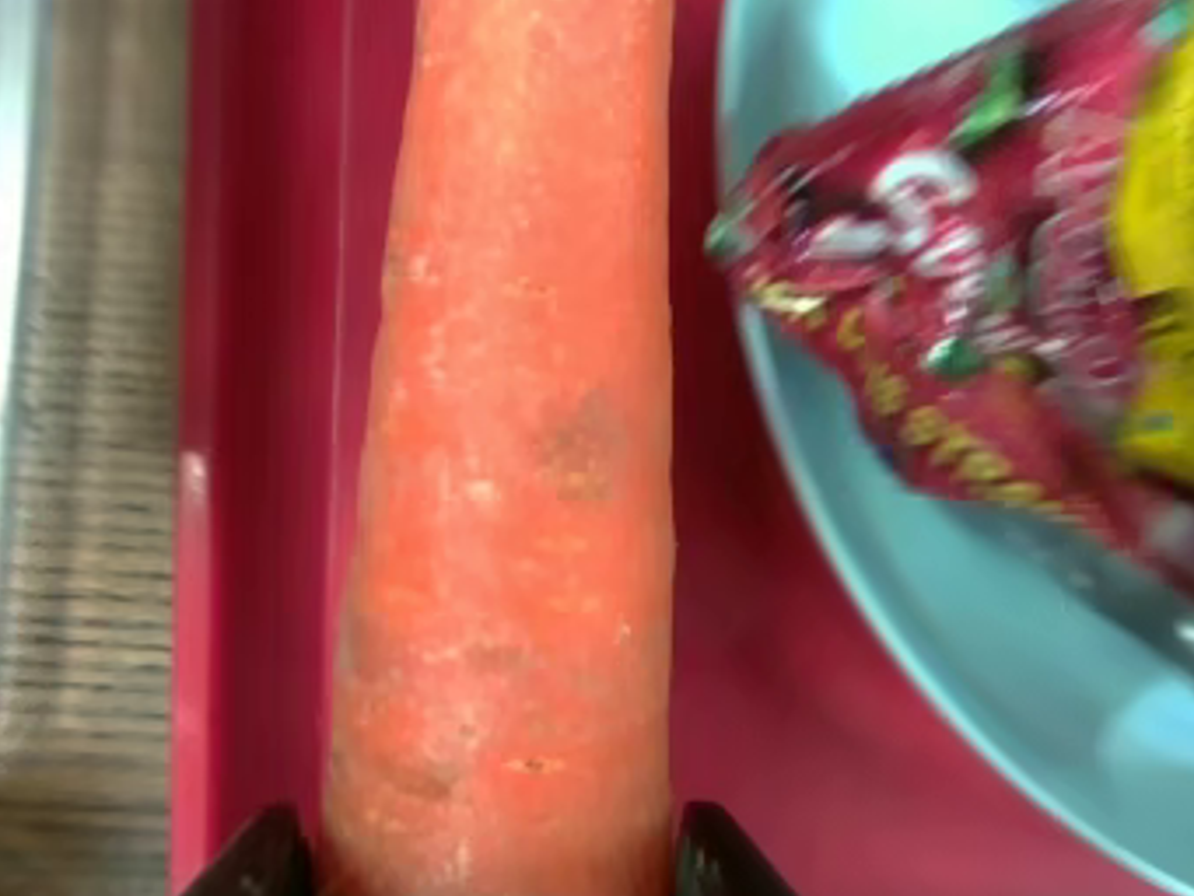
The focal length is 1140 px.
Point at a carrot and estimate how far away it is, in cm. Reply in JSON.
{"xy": [495, 796], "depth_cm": 8.2}
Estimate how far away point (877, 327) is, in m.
0.110
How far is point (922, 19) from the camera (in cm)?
13.3
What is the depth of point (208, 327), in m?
0.124
